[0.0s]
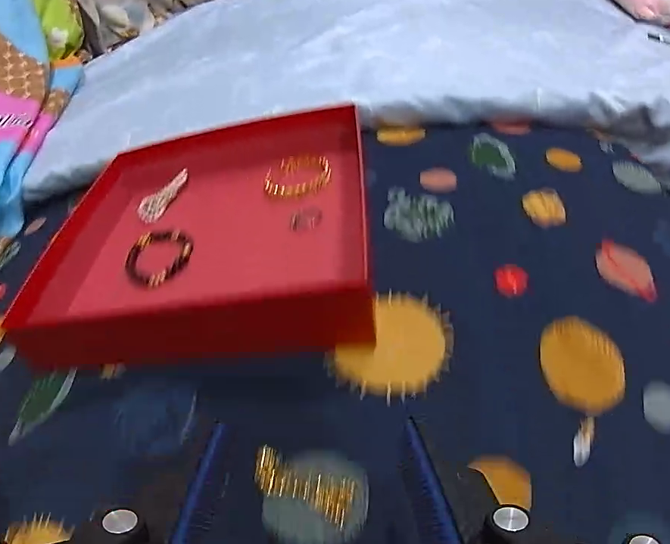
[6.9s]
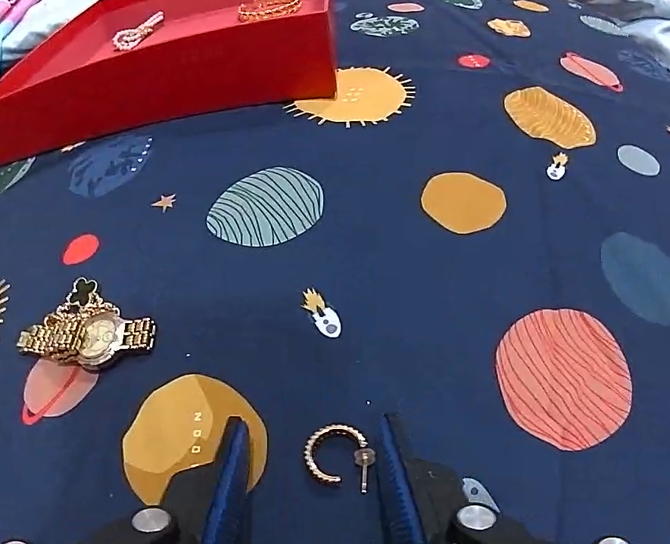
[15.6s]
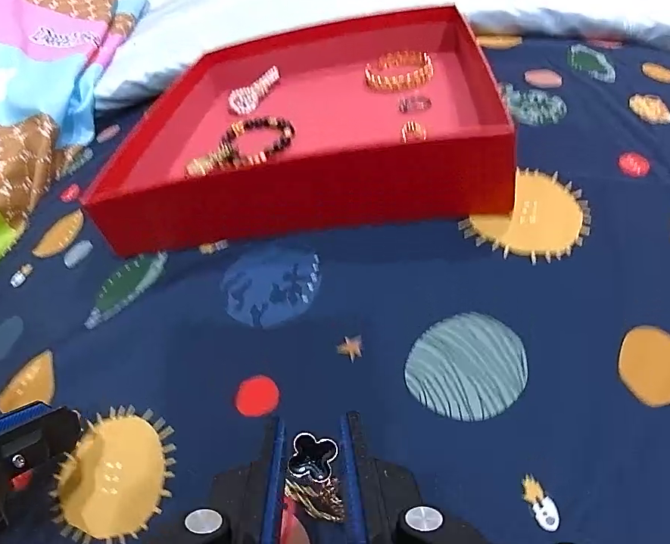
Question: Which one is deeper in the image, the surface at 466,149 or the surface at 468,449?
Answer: the surface at 466,149

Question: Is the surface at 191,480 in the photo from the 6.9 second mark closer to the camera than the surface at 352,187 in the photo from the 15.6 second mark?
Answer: yes

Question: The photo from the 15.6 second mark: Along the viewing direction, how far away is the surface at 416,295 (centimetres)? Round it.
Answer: 21 cm

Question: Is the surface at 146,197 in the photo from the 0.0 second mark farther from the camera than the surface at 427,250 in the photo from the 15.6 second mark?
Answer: yes

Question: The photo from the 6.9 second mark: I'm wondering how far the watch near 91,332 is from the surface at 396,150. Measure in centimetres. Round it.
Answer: 15 cm

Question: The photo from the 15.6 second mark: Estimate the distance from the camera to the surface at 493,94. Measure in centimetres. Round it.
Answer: 23 cm

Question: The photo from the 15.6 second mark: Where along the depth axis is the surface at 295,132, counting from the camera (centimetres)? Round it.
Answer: 34 cm

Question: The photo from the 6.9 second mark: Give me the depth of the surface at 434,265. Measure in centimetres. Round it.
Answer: 16 cm

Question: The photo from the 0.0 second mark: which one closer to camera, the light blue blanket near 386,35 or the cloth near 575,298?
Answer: the cloth

